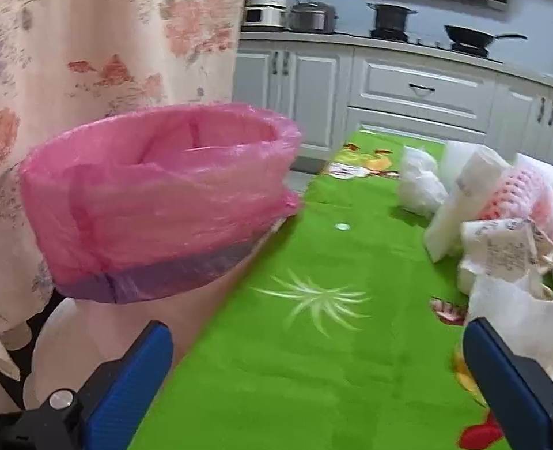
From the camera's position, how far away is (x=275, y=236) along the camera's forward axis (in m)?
0.291

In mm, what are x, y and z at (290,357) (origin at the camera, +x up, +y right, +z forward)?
(-74, 6, 188)

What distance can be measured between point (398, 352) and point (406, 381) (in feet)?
0.071

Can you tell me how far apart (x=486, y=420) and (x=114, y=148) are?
41.6cm

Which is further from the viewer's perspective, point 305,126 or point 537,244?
point 305,126

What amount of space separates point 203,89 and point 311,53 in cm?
126.8

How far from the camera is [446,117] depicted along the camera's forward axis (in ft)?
5.128

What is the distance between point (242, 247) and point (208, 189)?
64 mm

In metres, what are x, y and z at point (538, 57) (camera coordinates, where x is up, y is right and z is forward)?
(1.059, 1.592, 1.581)

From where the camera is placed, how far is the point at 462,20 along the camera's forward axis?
5.565 ft

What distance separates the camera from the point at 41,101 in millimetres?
347

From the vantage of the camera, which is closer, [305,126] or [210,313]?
[210,313]

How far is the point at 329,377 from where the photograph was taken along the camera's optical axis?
0.176 metres

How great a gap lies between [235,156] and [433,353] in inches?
6.48

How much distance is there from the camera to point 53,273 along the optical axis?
0.778 ft

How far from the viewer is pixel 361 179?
0.399 metres

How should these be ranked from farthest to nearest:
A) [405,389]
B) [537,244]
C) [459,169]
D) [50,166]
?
[459,169] → [50,166] → [537,244] → [405,389]

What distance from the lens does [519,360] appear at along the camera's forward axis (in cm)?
7.4

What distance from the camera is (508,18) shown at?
1.560 meters

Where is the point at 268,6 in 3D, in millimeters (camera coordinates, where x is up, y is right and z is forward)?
(1276, -79, 1803)

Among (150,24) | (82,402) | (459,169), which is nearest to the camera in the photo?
(82,402)

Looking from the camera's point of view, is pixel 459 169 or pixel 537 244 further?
pixel 459 169

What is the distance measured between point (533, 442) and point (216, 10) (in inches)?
28.88
